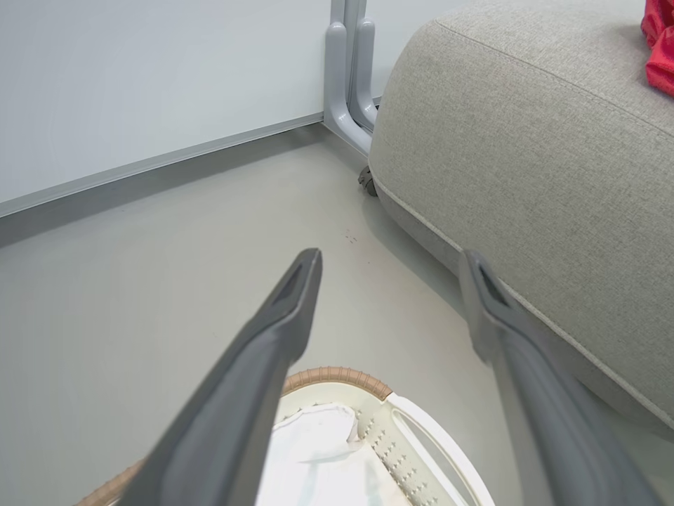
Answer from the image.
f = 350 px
Prompt: In this image, which is closer: the spot at <546, 20> or the spot at <93, 91>?
Response: the spot at <546, 20>

Prompt: What's the camera's distance to the spot at <360, 113>? A rough figure will do.
Response: approximately 71 centimeters

Prompt: how far between the spot at <93, 91> and the spot at <644, 458>
A rough figure will do.
Response: approximately 81 centimeters

Prompt: Looking at this photo, what's the depth of the spot at <194, 313>? A rough figure will do.
Response: approximately 47 centimeters

Prompt: Could you estimate how far the spot at <644, 458> is from the camera? A rough figure will do.
Response: approximately 37 centimeters

Prompt: What's the 3D distance the spot at <418, 359> to the spot at <546, 20>? A rough figure will do.
Response: approximately 41 centimeters

